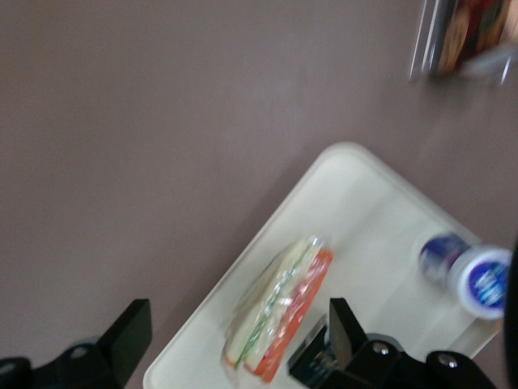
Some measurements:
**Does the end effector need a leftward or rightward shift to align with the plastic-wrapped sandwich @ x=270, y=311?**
Right

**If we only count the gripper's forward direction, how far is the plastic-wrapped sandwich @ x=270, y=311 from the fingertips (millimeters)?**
Approximately 125 mm

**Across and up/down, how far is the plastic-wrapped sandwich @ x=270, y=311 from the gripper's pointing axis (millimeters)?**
Right: 17 mm and down: 71 mm

